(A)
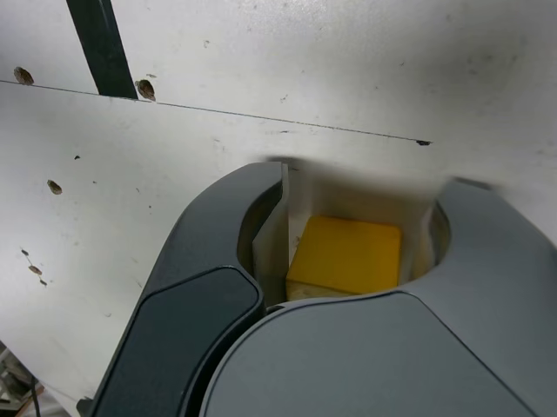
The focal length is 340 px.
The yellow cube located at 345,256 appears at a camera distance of twelve centimetres.
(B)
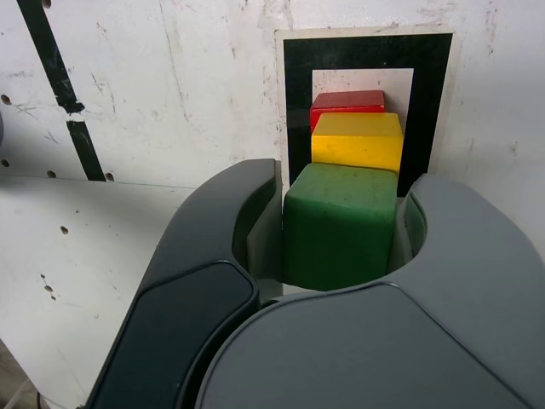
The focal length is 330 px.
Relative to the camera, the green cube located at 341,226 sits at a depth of eleven centimetres.
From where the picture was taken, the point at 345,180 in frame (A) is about thirteen centimetres away.
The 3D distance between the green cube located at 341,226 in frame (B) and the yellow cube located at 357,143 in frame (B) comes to four centimetres.
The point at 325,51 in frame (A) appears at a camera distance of eleven centimetres.
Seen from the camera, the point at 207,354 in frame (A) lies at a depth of six centimetres.
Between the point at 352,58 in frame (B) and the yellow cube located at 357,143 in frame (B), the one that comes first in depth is the yellow cube located at 357,143 in frame (B).
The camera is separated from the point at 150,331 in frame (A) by seven centimetres.
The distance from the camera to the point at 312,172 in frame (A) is fourteen centimetres.
